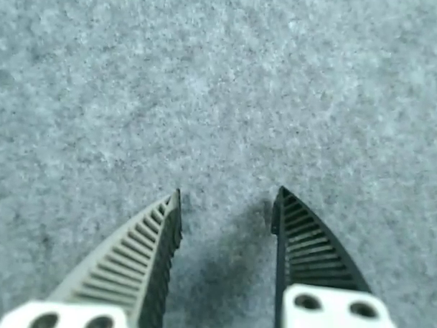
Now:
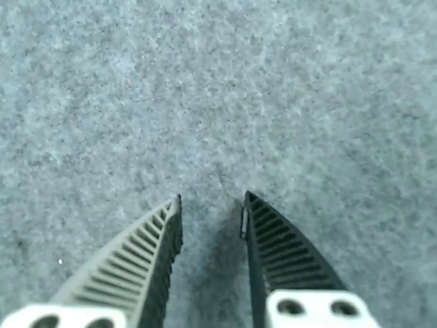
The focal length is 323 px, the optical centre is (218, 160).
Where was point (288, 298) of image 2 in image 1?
on the gripper
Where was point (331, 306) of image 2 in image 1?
on the gripper
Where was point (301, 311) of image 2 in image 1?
on the gripper
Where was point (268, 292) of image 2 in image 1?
on the gripper
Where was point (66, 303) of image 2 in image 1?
on the gripper
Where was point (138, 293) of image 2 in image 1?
on the gripper
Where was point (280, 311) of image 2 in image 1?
on the gripper
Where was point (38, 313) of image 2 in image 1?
on the gripper
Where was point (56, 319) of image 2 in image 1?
on the gripper
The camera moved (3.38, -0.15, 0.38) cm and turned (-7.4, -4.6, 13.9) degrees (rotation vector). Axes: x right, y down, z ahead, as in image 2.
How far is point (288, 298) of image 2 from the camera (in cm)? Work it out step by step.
Match in image 1: it moves with the camera, so can't triangulate
Depth by eye ≈ 7.3 cm
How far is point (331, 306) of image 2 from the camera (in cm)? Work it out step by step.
Match in image 1: it moves with the camera, so can't triangulate
Depth by eye ≈ 7.2 cm
